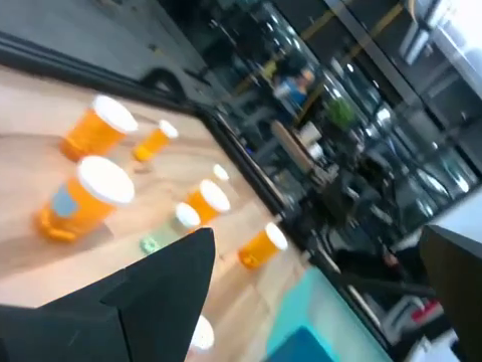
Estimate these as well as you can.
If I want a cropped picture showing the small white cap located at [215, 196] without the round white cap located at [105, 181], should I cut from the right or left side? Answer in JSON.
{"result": "left"}

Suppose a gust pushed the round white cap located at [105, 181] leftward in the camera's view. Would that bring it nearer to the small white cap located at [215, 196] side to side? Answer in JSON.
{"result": "no"}

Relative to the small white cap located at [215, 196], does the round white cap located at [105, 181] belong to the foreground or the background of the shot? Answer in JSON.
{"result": "the foreground"}

